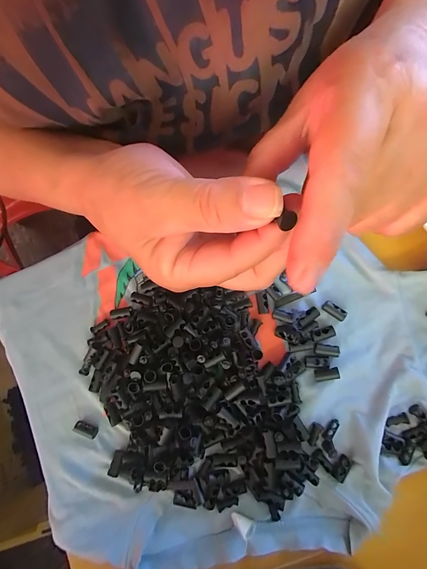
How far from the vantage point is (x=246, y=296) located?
0.246 m

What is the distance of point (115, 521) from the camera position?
0.235 m

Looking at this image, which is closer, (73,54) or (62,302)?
(73,54)

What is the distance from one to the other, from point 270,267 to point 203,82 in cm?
12.6

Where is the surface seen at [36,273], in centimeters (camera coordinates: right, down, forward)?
(-16.1, -1.0, 27.4)

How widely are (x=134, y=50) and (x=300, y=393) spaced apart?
250mm

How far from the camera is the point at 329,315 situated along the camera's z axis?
239 mm

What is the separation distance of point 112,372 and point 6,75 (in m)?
0.202

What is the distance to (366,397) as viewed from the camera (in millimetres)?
229

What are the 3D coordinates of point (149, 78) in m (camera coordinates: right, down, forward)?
(-0.039, -0.123, 0.179)

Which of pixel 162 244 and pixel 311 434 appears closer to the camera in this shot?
pixel 162 244

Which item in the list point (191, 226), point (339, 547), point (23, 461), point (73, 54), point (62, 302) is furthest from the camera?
point (23, 461)

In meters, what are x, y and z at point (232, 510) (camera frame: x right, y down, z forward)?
(0.014, 0.172, 0.228)

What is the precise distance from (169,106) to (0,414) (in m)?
0.883

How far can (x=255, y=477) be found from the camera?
21.8 centimetres

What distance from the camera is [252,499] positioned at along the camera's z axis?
0.230 m

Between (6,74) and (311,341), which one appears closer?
(6,74)

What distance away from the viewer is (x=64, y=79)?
168 millimetres

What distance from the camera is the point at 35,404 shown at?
10.25 inches

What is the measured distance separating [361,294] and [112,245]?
0.215 m

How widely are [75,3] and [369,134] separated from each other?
0.498 feet

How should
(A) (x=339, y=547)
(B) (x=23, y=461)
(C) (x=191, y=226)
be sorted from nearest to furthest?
(C) (x=191, y=226), (A) (x=339, y=547), (B) (x=23, y=461)

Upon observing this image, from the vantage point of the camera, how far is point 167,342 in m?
0.238
